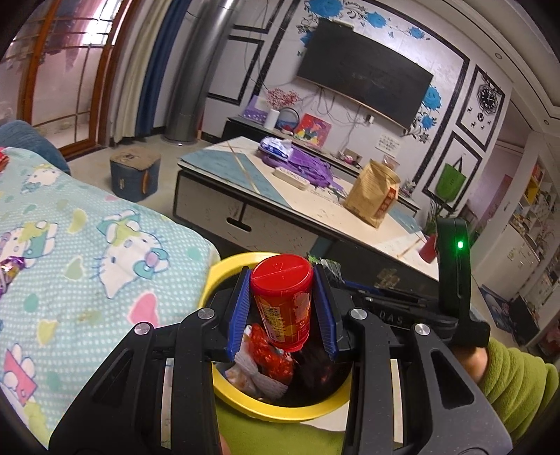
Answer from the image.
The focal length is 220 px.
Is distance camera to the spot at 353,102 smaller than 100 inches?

Yes.

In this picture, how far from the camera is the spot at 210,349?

Somewhere near 6.3 centimeters.

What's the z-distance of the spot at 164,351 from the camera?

Approximately 6.1 centimeters.

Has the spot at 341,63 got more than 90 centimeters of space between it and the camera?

Yes.

